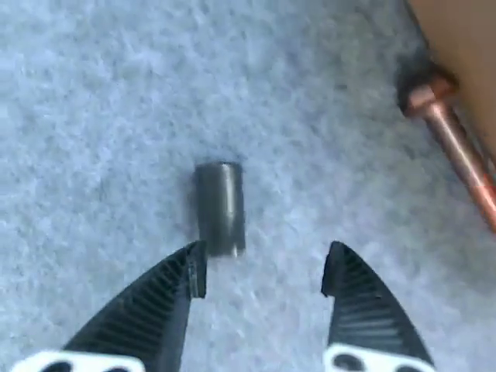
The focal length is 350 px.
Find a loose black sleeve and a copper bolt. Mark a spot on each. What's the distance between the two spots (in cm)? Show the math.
Loose black sleeve: at (219, 206), depth ≈ 13.7 cm
Copper bolt: at (453, 143), depth ≈ 13.7 cm
Difference across the image ≈ 9.4 cm
Depth difference = 13.7 - 13.7 = 0.0 cm
Distance = √(difference across the image² + depth difference²) = √(9.4² + 0.0²) = 9.4 cm
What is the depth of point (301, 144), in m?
0.15
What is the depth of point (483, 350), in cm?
16.4
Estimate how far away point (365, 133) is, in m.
0.15
